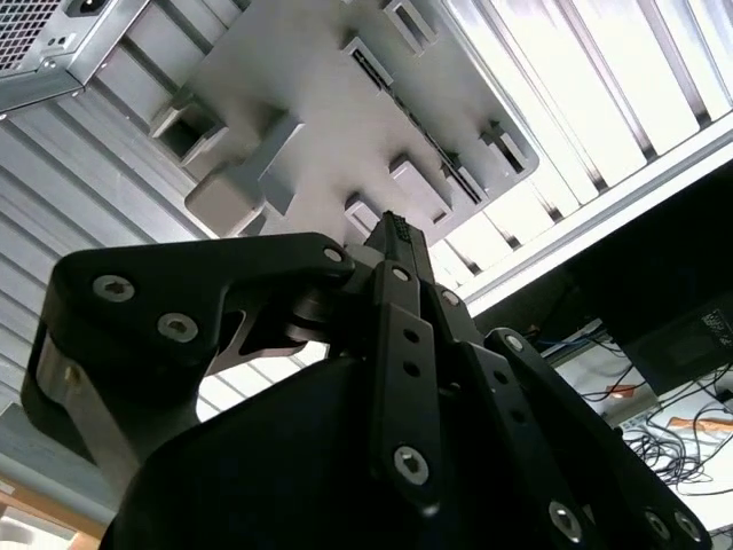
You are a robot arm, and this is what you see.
the spot at pixel 566,236 depth (from camera) (inches): 15.0
the spot at pixel 306,152 depth (from camera) (inches): 13.4
the spot at pixel 552,505 depth (from camera) (inches): 2.7
